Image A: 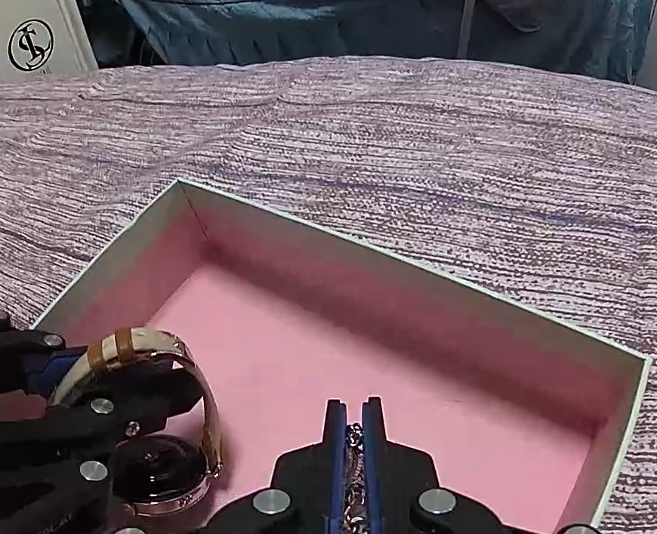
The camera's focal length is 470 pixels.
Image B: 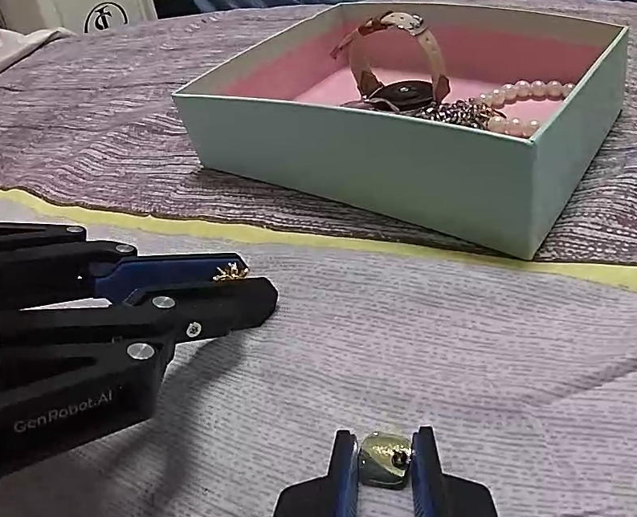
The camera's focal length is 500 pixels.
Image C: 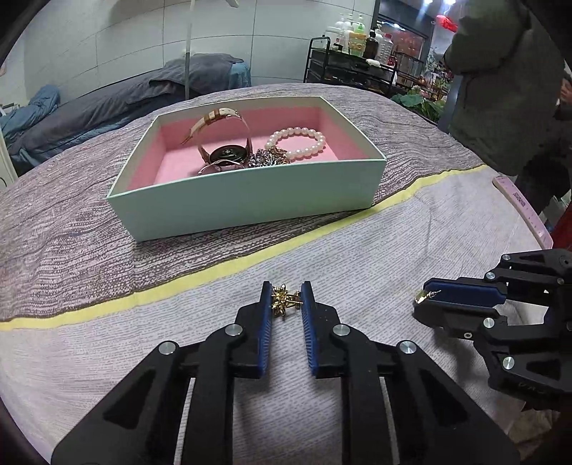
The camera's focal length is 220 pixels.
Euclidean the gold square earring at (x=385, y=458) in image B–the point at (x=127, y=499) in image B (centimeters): 8.1
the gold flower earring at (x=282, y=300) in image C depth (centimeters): 11.7
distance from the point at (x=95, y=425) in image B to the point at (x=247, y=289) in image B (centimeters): 7.6
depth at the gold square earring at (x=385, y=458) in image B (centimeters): 11.7
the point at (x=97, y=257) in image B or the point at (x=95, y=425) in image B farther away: point at (x=97, y=257) in image B
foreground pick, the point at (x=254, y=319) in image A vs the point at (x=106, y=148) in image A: point at (x=254, y=319) in image A
